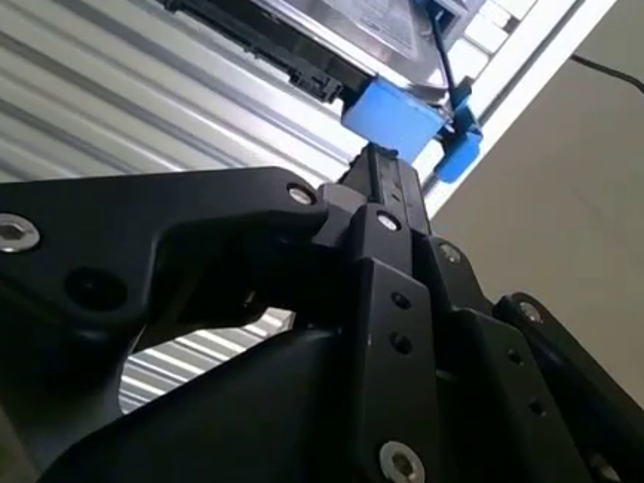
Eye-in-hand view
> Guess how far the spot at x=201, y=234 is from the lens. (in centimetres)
9.0
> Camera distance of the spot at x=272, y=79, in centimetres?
33.5
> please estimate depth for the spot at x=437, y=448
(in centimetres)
6.8
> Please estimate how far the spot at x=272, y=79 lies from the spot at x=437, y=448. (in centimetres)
29.5
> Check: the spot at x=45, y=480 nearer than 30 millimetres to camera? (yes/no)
No
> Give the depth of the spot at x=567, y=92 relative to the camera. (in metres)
1.143
